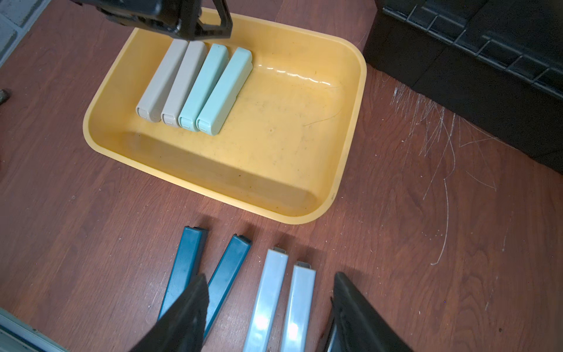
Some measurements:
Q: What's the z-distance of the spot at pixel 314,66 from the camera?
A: 12.4 in
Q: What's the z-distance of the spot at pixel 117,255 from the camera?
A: 11.3 in
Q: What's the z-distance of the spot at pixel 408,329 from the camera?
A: 9.8 in
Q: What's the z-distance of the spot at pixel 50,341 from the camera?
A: 10.4 in
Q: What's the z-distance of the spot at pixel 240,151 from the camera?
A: 12.4 in
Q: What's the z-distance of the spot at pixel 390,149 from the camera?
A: 12.0 in
